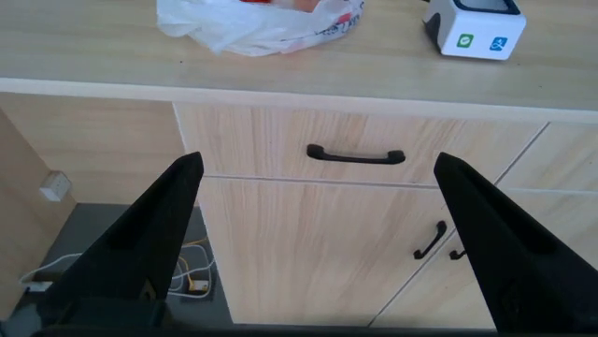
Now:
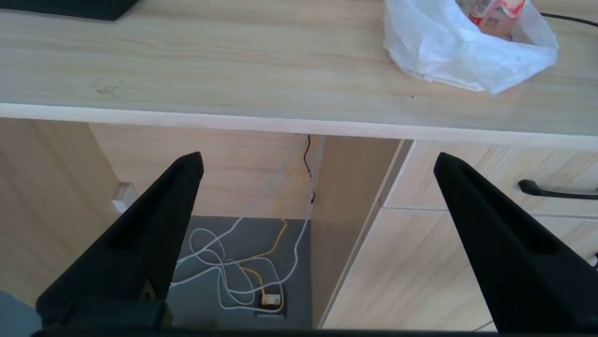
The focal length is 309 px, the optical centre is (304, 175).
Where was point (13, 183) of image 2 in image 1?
out of view
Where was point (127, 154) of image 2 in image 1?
[51, 142]
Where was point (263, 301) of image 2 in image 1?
[191, 287]
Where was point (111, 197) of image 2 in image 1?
[39, 184]
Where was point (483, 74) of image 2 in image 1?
[210, 32]
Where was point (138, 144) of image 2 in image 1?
[59, 132]
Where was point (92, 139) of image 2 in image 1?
[10, 126]
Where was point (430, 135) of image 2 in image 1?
[178, 95]
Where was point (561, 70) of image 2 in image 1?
[364, 39]
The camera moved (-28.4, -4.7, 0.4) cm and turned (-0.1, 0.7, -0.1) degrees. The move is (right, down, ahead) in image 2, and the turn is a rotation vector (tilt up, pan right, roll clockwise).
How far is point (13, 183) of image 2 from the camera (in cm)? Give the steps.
Same point in image 1: out of view, so can't triangulate
Depth ≈ 68.9 cm
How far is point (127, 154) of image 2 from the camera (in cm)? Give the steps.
Same point in image 1: (51, 142)
Lens distortion: too large to triangulate
Depth ≈ 99.8 cm
